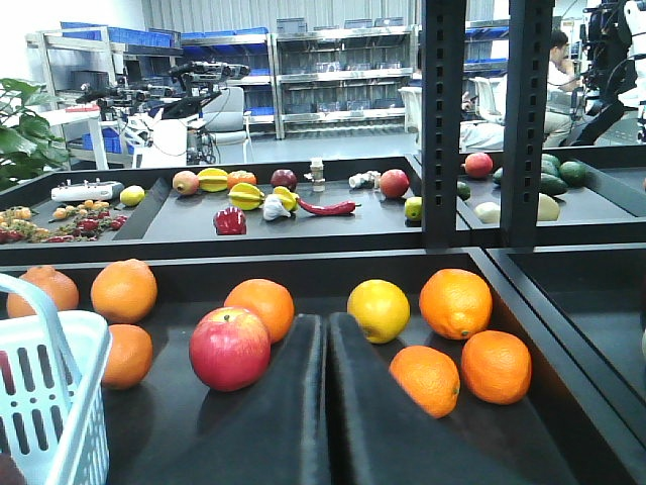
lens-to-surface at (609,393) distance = 462 millimetres
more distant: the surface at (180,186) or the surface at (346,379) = the surface at (180,186)
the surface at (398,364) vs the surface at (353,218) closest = the surface at (398,364)
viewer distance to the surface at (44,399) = 483 millimetres
